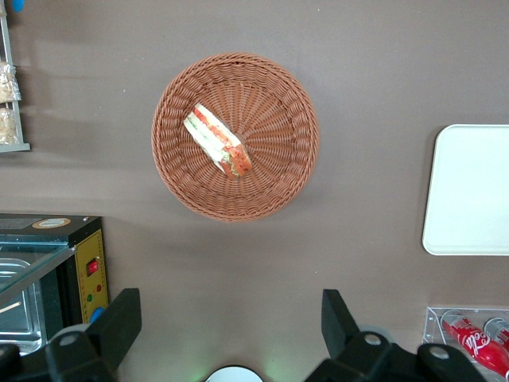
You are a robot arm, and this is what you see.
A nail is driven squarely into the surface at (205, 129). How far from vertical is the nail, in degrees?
49 degrees
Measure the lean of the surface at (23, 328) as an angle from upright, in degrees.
87 degrees
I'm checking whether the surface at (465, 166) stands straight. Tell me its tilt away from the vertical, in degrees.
90 degrees
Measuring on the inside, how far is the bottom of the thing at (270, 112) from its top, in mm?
48 millimeters
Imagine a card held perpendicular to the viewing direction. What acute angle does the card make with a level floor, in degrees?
12 degrees
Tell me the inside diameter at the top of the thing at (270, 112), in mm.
274 millimeters
